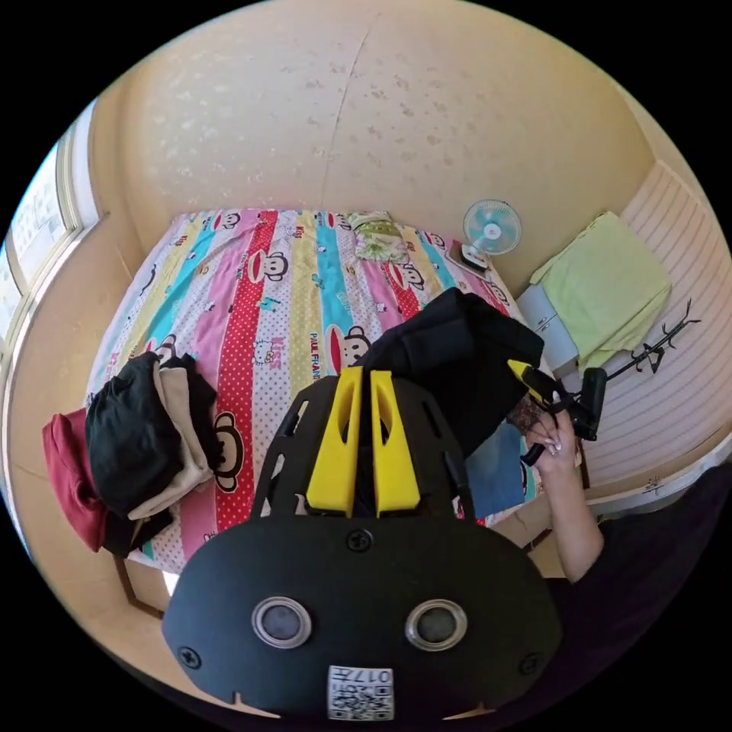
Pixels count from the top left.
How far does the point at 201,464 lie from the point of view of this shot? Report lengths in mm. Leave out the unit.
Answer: 256
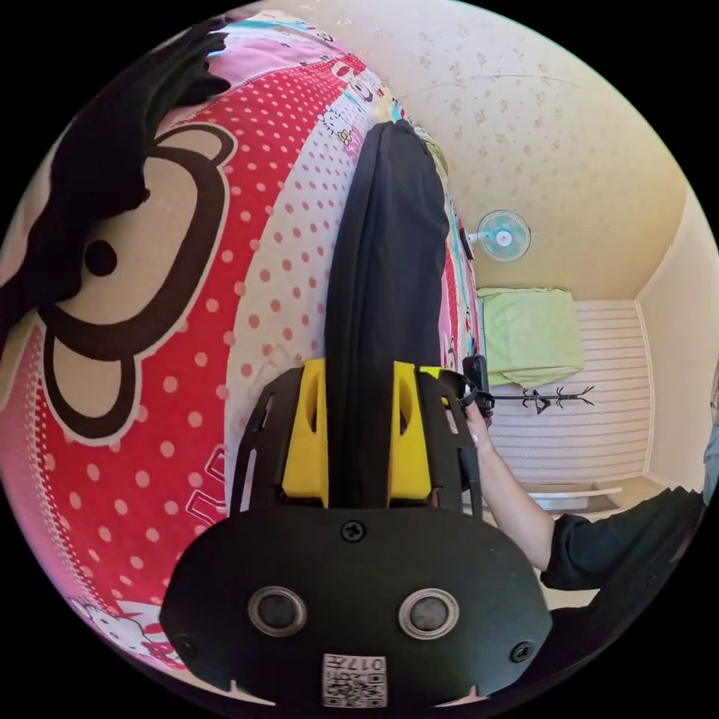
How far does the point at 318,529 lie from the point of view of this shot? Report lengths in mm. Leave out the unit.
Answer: 45
